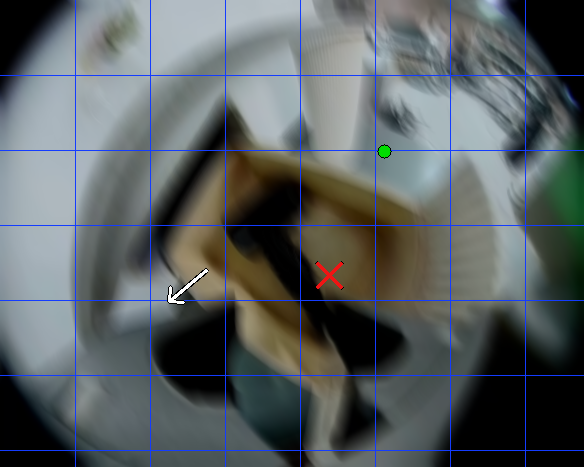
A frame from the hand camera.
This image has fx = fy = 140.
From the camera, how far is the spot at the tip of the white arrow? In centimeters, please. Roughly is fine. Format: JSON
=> {"value_cm": 64}
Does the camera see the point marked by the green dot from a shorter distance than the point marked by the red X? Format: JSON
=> {"value": false}
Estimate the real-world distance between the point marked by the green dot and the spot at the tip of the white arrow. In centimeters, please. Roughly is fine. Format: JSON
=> {"value_cm": 175}
